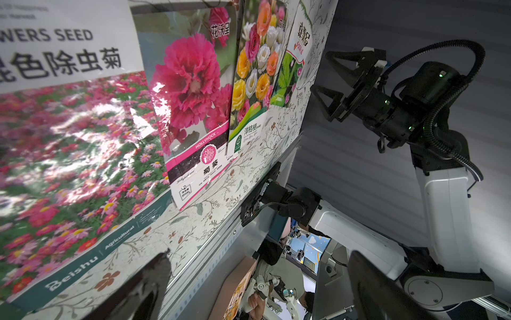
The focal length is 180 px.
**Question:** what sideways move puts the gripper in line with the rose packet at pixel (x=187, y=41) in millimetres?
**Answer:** The lateral shift required before the jaws line up with the rose packet at pixel (x=187, y=41) is 52 millimeters left.

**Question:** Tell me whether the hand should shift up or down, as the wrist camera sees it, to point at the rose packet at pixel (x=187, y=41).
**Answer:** In the wrist camera image, pointing straight at the rose packet at pixel (x=187, y=41) requires the gripper to move up.

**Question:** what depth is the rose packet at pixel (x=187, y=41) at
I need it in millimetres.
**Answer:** The rose packet at pixel (x=187, y=41) appears at a camera distance of 137 millimeters.

